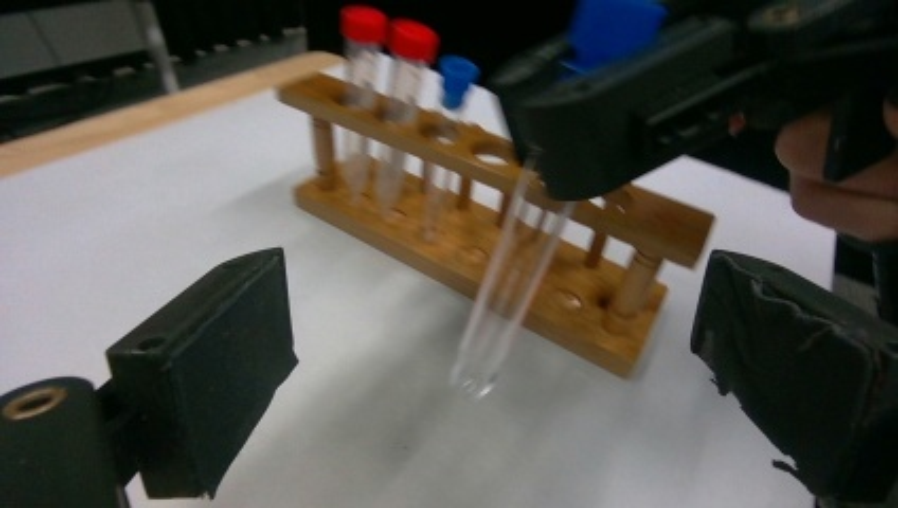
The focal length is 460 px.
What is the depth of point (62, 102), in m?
1.682
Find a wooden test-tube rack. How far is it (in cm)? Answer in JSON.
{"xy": [600, 297], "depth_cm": 25.9}
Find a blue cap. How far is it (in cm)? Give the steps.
Pixel: (460, 70)
Edge pixels: (458, 58), (458, 106)
Size in the image = 106 - 58 = 48 px
Actual size ≈ 2.3 cm
Distance from the camera = focal length * actual size / size in the image = 460 * 2.3 / 48 = 22.0 cm
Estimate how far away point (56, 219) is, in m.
0.294
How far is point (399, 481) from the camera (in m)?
0.190
